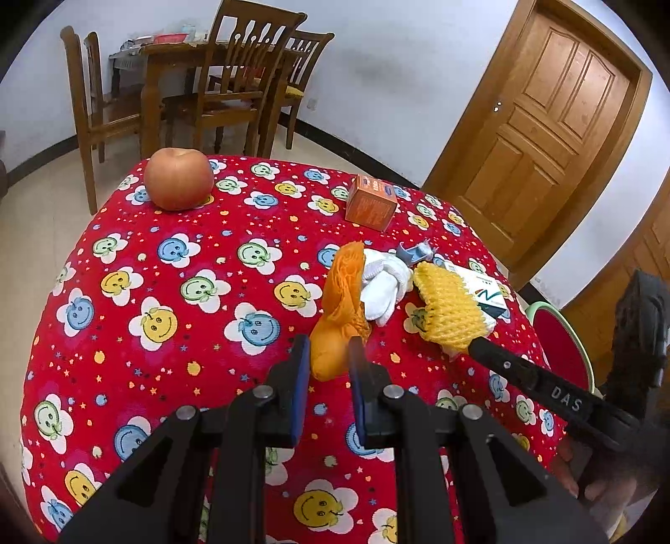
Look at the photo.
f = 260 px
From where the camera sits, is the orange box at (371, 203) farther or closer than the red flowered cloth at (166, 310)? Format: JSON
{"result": "farther"}
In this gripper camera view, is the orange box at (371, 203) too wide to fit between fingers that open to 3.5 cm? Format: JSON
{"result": true}
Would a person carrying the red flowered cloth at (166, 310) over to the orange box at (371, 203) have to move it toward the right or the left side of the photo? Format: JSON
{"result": "right"}
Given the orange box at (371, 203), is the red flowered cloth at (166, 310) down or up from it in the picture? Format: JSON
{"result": "down"}
